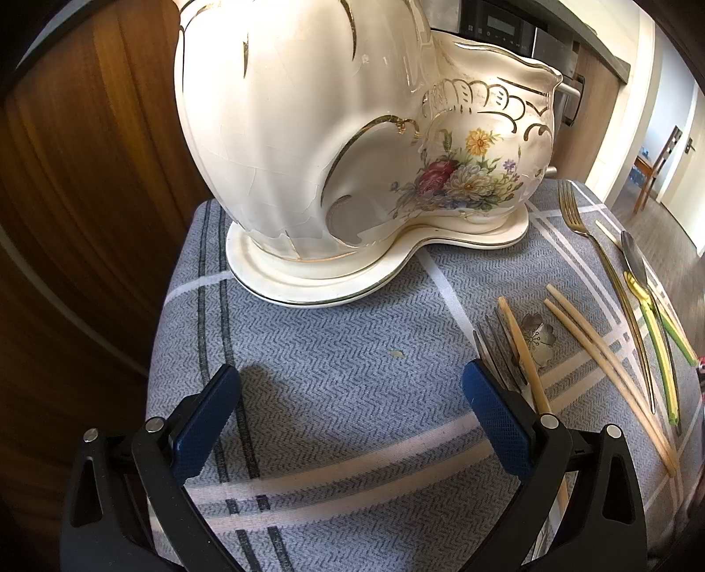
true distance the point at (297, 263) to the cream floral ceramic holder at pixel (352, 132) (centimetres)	6.5
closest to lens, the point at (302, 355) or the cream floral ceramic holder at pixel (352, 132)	cream floral ceramic holder at pixel (352, 132)
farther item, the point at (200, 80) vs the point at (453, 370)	point at (453, 370)
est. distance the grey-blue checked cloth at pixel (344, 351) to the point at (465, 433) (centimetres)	6.5
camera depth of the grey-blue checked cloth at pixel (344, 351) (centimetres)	12.0
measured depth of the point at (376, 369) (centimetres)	11.5
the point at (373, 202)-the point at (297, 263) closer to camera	point at (373, 202)
